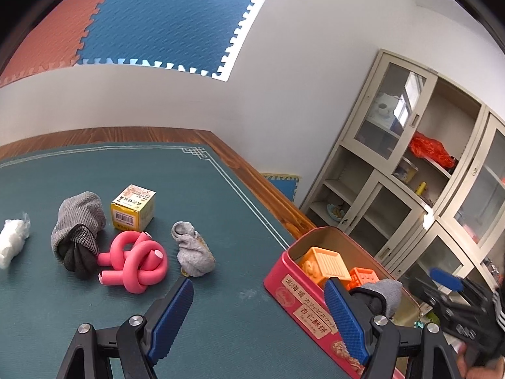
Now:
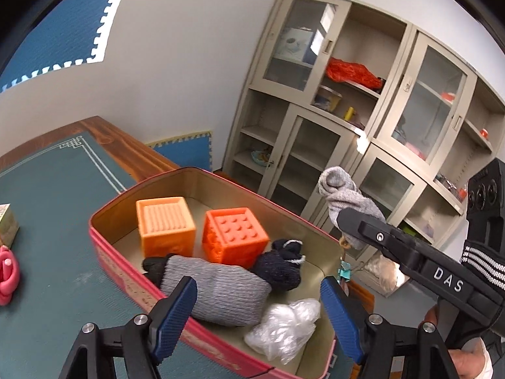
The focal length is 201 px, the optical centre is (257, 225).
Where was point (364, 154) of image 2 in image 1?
[427, 230]
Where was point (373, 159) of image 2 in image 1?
[434, 236]
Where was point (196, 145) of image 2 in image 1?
[284, 186]
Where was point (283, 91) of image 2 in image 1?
[370, 155]
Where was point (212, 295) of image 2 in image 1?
hidden
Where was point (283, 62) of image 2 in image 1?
[373, 126]
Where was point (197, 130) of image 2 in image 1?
[288, 173]
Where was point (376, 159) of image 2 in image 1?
[437, 237]
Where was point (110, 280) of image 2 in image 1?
[272, 301]
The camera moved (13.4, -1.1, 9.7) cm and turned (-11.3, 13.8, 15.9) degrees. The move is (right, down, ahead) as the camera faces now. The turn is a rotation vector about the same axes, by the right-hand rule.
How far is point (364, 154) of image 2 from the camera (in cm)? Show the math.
Same point in image 1: (427, 230)
Lens distortion: too large to triangulate
Depth ~ 99.4 cm
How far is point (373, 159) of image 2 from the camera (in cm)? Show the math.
Same point in image 1: (434, 236)
Lens distortion: too large to triangulate
Depth ~ 98.0 cm
